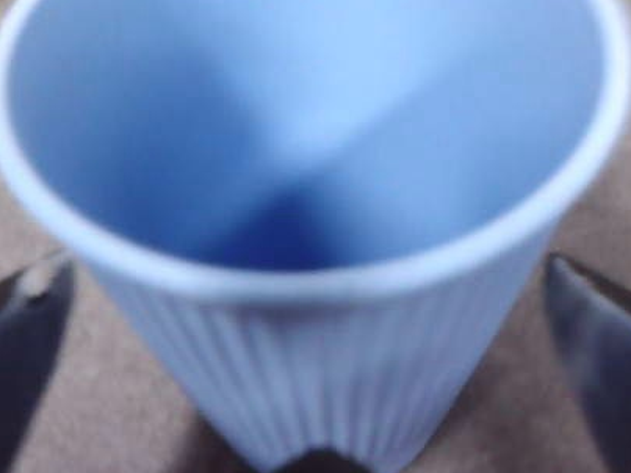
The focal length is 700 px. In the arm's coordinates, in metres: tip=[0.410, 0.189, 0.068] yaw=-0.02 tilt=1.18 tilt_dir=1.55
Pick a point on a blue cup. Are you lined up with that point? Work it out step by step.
Blue cup: pixel (310, 102)
Going straight down, the gripper lands at: (310, 393)
Error right in the image ~ 0.000 m
Error up in the image ~ 0.030 m
Image right, in the arm's axes = (cos(yaw), sin(yaw)) = (cos(-0.02), sin(-0.02)) = (1.000, -0.020)
Image up, in the arm's axes = (-sin(yaw), cos(yaw)) = (0.020, 1.000)
Move = error right * image right + error up * image up = 0.000 * (1.000, -0.020) + 0.030 * (0.020, 1.000) = (0.001, 0.030) m
Goal = tip + move = (0.410, 0.189) + (0.001, 0.030) = (0.411, 0.219) m
Distance to move = sqrt(0.001**2 + 0.030**2) = 0.030 m
Lined up (within 0.02 m)? 0.030 >= 0.02, so no
